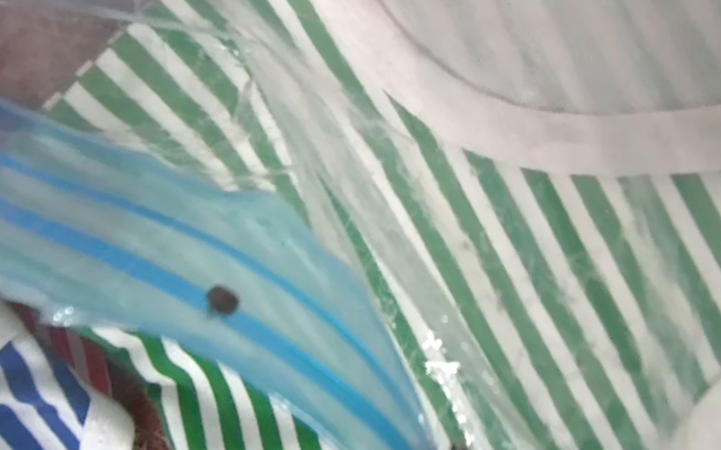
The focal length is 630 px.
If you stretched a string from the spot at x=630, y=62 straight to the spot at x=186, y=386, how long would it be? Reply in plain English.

Measured point to point, the spot at x=630, y=62 and the spot at x=186, y=386 are 152 millimetres apart.

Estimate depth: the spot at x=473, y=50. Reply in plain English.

The spot at x=473, y=50 has a depth from the camera of 136 millimetres.

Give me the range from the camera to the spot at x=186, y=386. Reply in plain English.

The camera depth at the spot at x=186, y=386 is 203 millimetres.

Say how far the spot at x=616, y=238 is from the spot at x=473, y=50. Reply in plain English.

The distance separating the spot at x=616, y=238 and the spot at x=473, y=50 is roughly 50 millimetres.

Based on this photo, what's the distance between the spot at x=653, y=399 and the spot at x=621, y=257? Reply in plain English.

The actual distance between the spot at x=653, y=399 and the spot at x=621, y=257 is close to 31 millimetres.

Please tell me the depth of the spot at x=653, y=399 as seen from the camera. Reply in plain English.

Relative to the camera, the spot at x=653, y=399 sits at a depth of 142 millimetres.

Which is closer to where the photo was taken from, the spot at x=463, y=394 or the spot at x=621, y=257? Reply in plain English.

Between the spot at x=463, y=394 and the spot at x=621, y=257, the one that comes first in depth is the spot at x=621, y=257.

